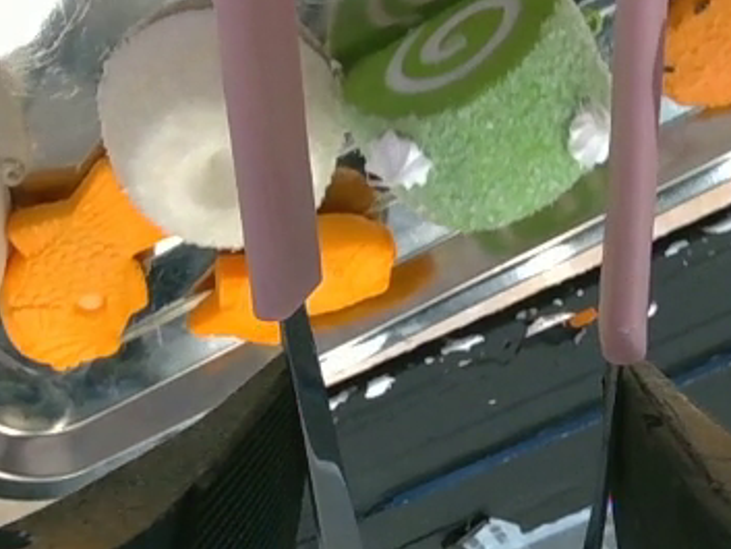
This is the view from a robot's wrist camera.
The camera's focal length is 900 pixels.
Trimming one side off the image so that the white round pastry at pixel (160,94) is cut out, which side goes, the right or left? left
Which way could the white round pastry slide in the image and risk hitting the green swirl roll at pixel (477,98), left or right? right
